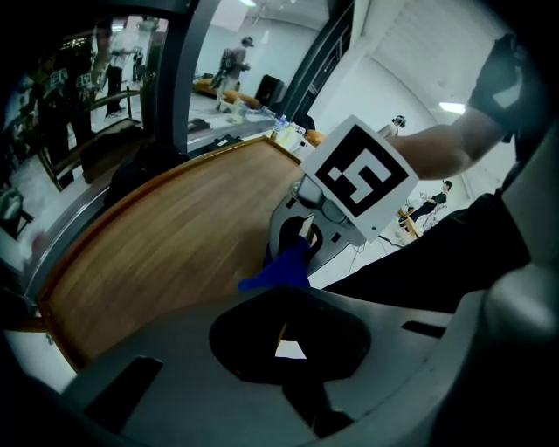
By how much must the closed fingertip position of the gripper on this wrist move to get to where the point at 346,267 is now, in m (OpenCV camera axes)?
(0.632, 0.413, 1.097)

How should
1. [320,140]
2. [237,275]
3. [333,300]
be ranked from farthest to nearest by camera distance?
[320,140], [237,275], [333,300]

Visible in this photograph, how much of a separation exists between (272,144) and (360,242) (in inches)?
16.38

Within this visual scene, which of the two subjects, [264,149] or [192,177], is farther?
[264,149]

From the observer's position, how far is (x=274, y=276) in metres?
0.136

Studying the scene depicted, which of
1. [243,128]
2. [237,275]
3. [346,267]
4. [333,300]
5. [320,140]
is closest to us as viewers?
[333,300]

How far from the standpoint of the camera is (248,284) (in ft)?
0.445

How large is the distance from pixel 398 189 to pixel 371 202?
0.073ft

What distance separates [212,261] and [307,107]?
9.462 ft

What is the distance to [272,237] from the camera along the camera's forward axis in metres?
0.182

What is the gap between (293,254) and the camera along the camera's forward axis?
0.528ft

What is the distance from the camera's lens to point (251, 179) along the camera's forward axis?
284 millimetres

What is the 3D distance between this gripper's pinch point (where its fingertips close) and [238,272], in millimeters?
99

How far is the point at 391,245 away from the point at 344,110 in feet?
8.982

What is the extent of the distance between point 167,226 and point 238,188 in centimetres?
14.6

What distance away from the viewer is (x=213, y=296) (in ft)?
0.474

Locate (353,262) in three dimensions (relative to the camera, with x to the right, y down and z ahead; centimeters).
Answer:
(76.2, 44.4, 128.5)

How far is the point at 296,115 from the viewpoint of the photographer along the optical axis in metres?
1.751

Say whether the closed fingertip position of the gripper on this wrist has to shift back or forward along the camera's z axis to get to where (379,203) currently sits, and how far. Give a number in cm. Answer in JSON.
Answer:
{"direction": "back", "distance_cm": 2.4}

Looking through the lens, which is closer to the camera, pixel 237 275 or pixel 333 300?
pixel 333 300

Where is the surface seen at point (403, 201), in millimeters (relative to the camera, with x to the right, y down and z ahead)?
(87, -14, 74)

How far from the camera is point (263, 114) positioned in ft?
4.476

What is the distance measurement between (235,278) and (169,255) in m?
0.095

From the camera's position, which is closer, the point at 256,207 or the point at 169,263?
the point at 169,263

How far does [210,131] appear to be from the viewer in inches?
28.51

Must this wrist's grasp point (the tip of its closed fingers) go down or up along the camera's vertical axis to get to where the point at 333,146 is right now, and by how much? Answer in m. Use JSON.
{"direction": "up", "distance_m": 0.111}

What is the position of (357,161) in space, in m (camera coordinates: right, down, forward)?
(0.055, -0.044, 0.084)
